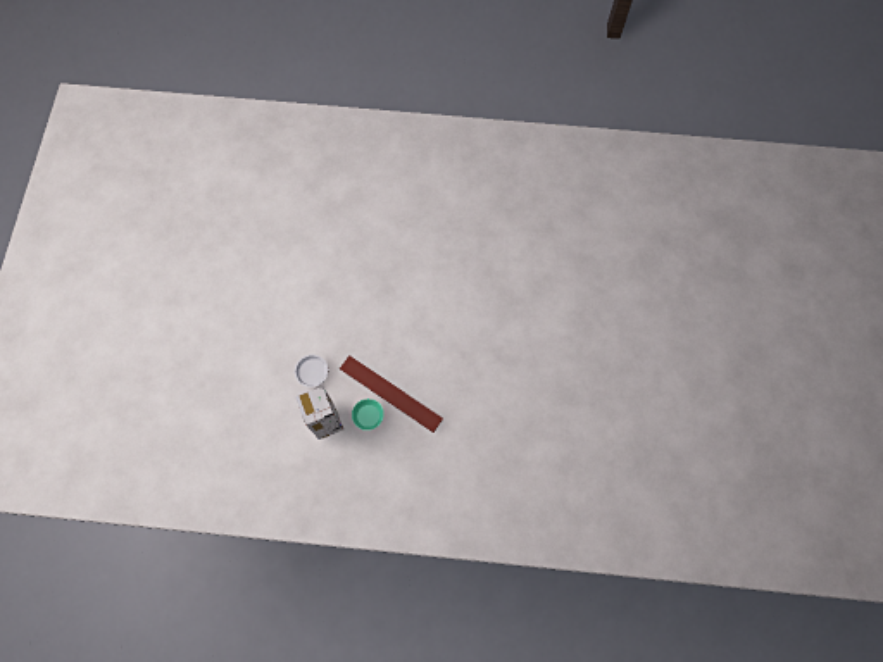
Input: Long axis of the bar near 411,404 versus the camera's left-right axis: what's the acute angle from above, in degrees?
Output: 34
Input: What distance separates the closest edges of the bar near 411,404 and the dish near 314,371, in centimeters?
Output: 1.8
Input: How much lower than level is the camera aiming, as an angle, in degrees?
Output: 71
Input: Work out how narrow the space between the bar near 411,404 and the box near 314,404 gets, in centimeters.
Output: 5.2
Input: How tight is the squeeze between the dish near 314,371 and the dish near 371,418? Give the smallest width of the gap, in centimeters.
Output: 6.8
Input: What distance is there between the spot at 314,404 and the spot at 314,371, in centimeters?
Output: 14.7
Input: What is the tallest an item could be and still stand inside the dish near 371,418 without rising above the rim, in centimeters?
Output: 1.2
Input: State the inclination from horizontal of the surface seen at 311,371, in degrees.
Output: 1
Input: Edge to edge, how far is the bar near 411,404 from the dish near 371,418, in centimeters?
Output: 1.3
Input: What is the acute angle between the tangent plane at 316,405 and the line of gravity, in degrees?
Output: 90
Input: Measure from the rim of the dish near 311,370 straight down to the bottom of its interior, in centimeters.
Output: 0.9
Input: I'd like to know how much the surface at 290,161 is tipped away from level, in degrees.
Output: 0
